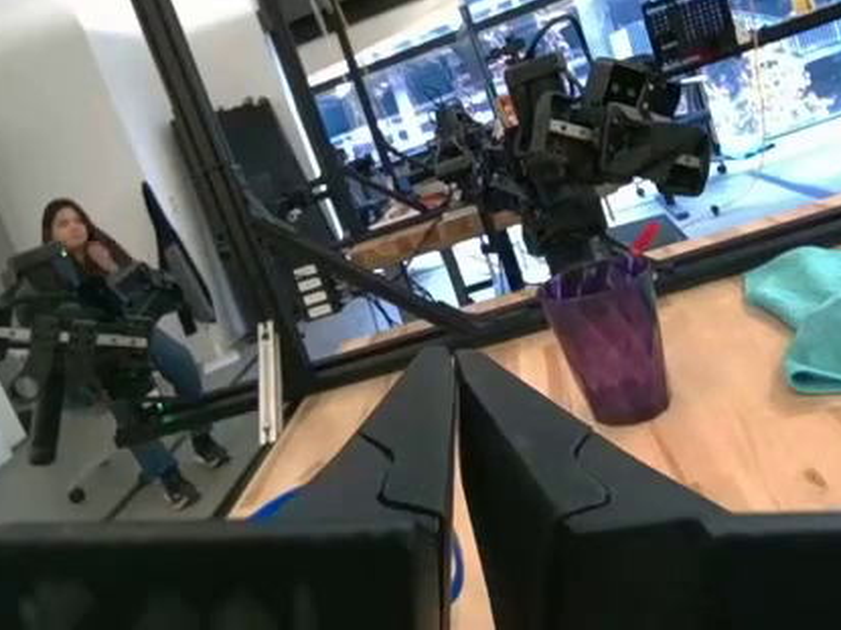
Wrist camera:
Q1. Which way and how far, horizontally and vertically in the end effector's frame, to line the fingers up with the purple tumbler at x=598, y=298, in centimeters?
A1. Go 13.1 centimeters right and 13.5 centimeters down.

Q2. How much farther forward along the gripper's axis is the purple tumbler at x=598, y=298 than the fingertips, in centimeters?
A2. The purple tumbler at x=598, y=298 is 34.5 centimeters ahead.

